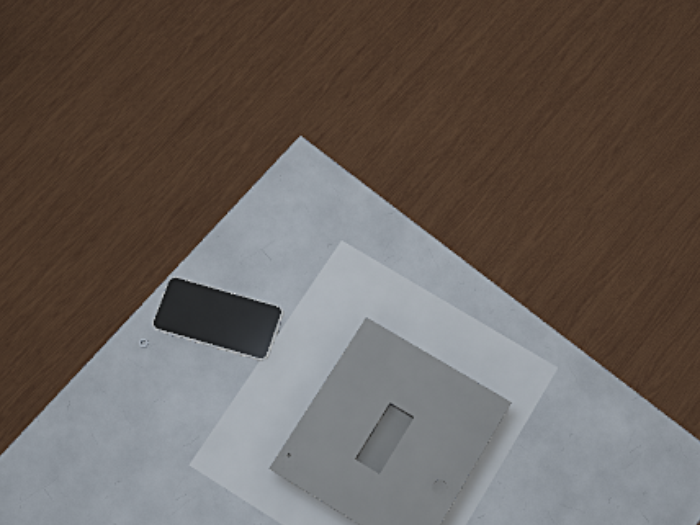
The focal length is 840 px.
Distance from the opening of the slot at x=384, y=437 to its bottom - 1.6 centimetres
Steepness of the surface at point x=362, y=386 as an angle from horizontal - 0 degrees
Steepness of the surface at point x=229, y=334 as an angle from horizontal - 0 degrees
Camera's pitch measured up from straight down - 20 degrees
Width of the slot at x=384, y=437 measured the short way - 3.2 centimetres
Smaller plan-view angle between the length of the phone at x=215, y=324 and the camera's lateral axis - 18 degrees
